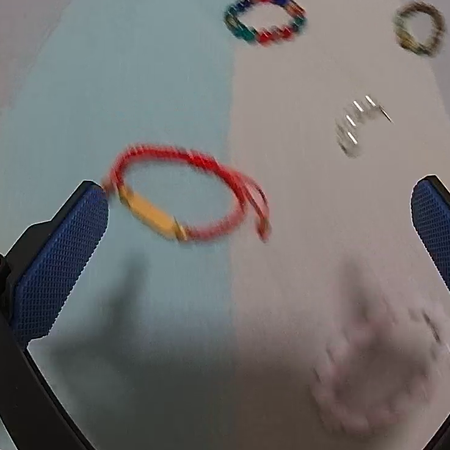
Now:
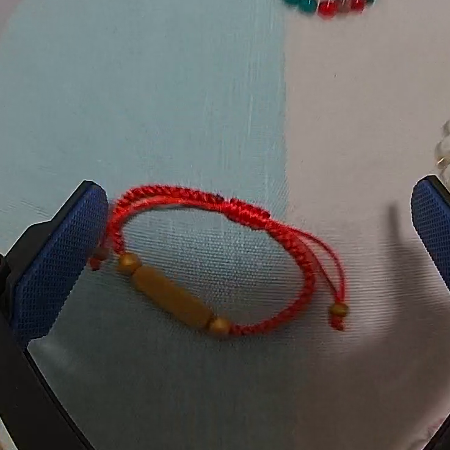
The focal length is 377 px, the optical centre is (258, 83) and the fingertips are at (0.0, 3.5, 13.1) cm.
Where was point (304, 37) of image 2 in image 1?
[247, 57]
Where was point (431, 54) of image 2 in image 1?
[341, 63]
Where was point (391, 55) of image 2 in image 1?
[310, 66]
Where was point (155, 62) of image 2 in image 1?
[144, 74]
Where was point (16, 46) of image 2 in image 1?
[46, 66]
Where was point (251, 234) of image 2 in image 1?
[204, 176]
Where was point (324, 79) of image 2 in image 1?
[259, 82]
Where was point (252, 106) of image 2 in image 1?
[208, 99]
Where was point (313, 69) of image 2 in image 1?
[251, 77]
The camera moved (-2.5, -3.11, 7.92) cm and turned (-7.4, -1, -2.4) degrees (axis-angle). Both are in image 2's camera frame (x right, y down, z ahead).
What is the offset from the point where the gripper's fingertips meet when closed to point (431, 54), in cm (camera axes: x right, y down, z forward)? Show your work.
Match in image 1: (341, 63)
Lens distortion: too large to triangulate
Estimated depth ≈ 18.3 cm
Right of the camera ≈ 9.1 cm
Down from the camera ≈ -1.6 cm
Offset = (right, down, depth) - fingertips = (9.1, -1.6, 18.3) - (0.0, 3.5, 13.1) = (9.1, -5.1, 5.2) cm
Would closing now pinch that exact spot? no
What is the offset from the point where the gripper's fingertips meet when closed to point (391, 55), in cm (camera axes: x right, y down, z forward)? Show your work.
Match in image 1: (310, 66)
Lens distortion: too large to triangulate
Estimated depth ≈ 18.0 cm
Right of the camera ≈ 6.6 cm
Down from the camera ≈ -1.4 cm
Offset = (right, down, depth) - fingertips = (6.6, -1.4, 18.0) - (0.0, 3.5, 13.1) = (6.6, -4.9, 4.9) cm
Would closing now pinch that exact spot? no
